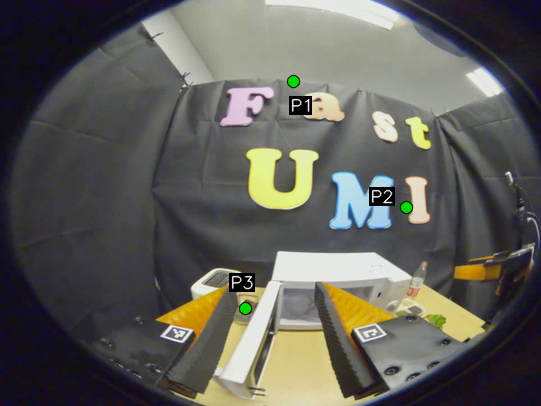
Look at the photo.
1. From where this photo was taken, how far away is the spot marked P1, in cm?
90.1cm
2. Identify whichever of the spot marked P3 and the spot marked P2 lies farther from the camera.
The spot marked P2
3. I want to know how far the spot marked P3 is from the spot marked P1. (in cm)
136.4cm
